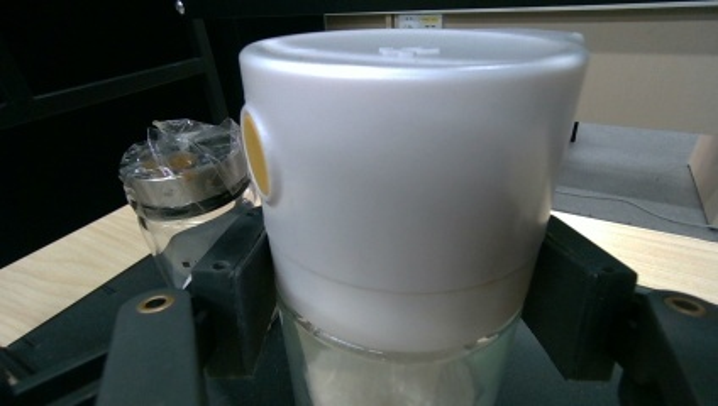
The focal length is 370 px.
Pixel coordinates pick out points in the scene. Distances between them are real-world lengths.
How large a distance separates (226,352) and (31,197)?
82.1 centimetres

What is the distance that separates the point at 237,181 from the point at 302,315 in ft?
0.390

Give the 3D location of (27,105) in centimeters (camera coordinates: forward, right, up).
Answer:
(19.3, -17.4, 5.1)

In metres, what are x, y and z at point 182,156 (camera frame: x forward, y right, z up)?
(0.159, -0.076, 0.020)

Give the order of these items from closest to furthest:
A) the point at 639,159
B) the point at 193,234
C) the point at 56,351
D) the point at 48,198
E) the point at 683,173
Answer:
1. the point at 193,234
2. the point at 56,351
3. the point at 48,198
4. the point at 683,173
5. the point at 639,159

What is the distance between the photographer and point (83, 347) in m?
0.210

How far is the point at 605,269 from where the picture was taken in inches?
2.55

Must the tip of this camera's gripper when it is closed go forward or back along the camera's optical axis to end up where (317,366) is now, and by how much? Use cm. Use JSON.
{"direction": "back", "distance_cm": 4.1}

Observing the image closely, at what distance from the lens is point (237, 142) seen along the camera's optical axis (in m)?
0.168

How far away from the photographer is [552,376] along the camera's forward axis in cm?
17.7

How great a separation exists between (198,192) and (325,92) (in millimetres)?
133

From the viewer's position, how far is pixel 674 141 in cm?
184.2

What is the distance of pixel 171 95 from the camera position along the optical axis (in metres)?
0.862

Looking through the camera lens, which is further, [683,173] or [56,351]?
[683,173]

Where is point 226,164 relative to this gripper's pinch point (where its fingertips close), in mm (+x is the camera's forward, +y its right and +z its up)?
(50, -67, 23)

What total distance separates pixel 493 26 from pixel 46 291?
1.390 metres

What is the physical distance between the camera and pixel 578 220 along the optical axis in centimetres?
30.2

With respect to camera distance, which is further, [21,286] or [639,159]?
[639,159]

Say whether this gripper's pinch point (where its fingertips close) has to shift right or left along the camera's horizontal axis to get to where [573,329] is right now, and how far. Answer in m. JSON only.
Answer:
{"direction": "right", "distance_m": 0.032}

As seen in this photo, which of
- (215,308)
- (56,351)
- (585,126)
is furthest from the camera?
(585,126)

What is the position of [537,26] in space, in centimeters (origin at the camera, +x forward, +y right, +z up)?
(120.0, 58.9, 58.2)

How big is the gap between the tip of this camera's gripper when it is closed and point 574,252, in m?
0.053

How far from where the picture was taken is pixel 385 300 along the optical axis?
54mm

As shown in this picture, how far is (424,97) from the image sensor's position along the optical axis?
0.127 ft

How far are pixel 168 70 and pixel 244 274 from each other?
0.244 metres

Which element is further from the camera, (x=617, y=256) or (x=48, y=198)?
(x=48, y=198)

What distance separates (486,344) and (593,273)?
2.3cm
